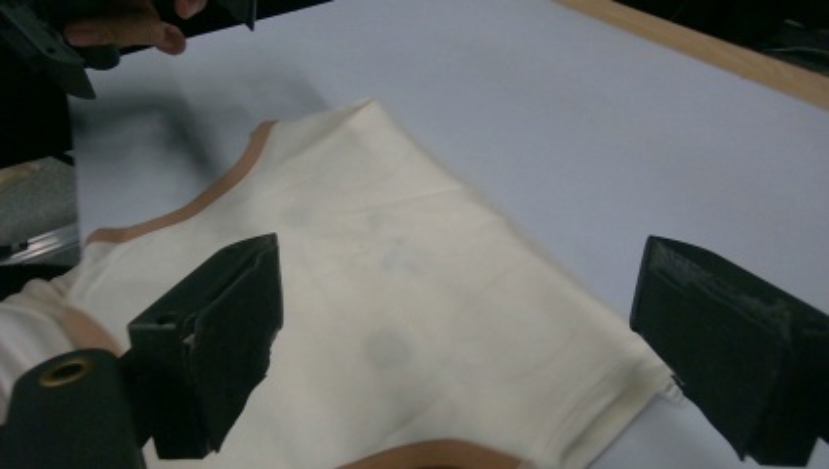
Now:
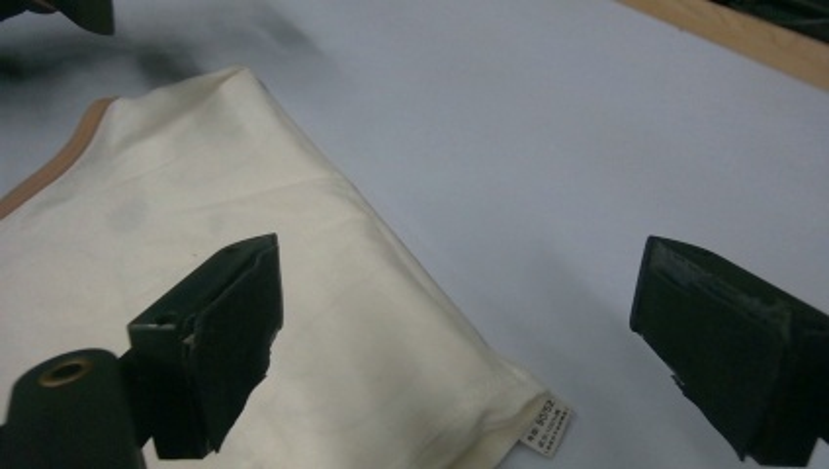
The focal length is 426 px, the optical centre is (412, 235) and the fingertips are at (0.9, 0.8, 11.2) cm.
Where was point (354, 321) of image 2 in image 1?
[510, 298]
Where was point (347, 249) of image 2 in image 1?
[494, 243]
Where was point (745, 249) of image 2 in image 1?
out of view
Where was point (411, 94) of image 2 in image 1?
[522, 125]
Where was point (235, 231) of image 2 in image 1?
[391, 229]
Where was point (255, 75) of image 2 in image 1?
[382, 105]
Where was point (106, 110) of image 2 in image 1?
[270, 130]
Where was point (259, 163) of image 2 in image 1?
[401, 176]
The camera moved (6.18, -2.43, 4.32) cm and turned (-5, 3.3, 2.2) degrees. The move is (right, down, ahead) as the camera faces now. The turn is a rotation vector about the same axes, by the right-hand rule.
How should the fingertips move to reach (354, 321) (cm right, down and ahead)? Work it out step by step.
Same point in image 1: (510, 298)
Lens distortion: small
Without the rotation = (510, 298) rotated by (5, -3.3, -2.2) degrees = (485, 257)
Disparity in x = 485 - 354 = 131 px
Pixels from centre = 485 - 412 = 73 px
Depth = (focal length * move right - pixels from centre * move ahead) / disparity = (426 * 6.18 - 73 * 4.32) / 131 = (2632.68 - 315.36) / 131 = 2317.32 / 131 = 17.7 cm
Right of the camera = (x - centre x) * depth / focal length = (354 - 412) * 17.7 / 426 = -2.4 cm
Down from the camera = (y - centre y) * depth / focal length = (321 - 235) * 17.7 / 426 = 3.6 cm
Offset = (right, down, depth) - fingertips = (-2.4, 3.6, 17.7) - (0.9, 0.8, 11.2) = (-3.3, 2.8, 6.5) cm
Between the fingers? no
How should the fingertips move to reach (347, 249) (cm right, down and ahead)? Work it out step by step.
Same point in image 1: (494, 243)
Lens distortion: small
Without the rotation = (494, 243) rotated by (5, -3.3, -2.2) degrees = (469, 203)
Disparity in x = 469 - 347 = 122 px
Pixels from centre = 469 - 412 = 57 px
Depth = (focal length * move right - pixels from centre * move ahead) / disparity = (426 * 6.18 - 57 * 4.32) / 122 = (2632.68 - 246.24) / 122 = 2386.44 / 122 = 19.6 cm
Right of the camera = (x - centre x) * depth / focal length = (347 - 412) * 19.6 / 426 = -3.0 cm
Down from the camera = (y - centre y) * depth / focal length = (249 - 235) * 19.6 / 426 = 0.6 cm
Offset = (right, down, depth) - fingertips = (-3.0, 0.6, 19.6) - (0.9, 0.8, 11.2) = (-3.9, -0.2, 8.4) cm
Between the fingers? no
